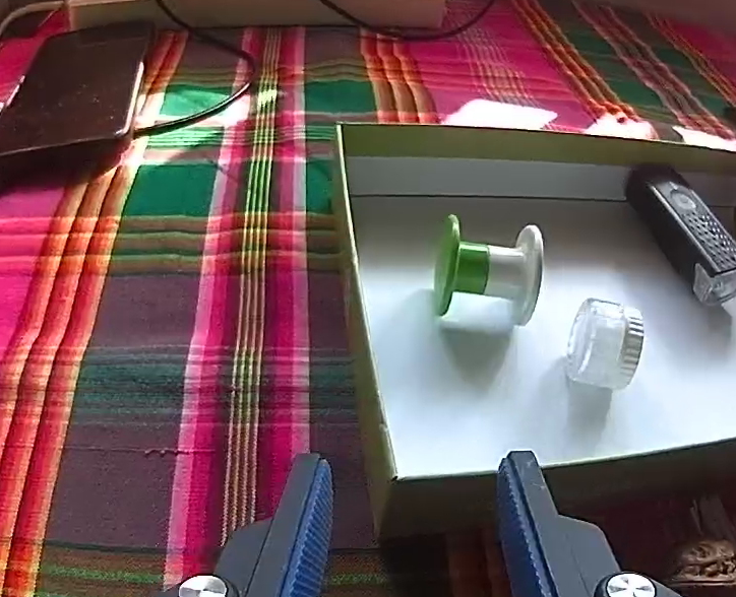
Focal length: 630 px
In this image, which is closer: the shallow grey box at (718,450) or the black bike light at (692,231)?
shallow grey box
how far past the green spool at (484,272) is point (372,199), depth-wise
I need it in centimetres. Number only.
5.5
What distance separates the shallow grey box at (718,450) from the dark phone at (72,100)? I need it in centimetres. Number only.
31.2
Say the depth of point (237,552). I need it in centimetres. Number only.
8.8
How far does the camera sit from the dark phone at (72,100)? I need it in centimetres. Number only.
28.1
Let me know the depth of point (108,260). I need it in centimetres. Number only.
22.3
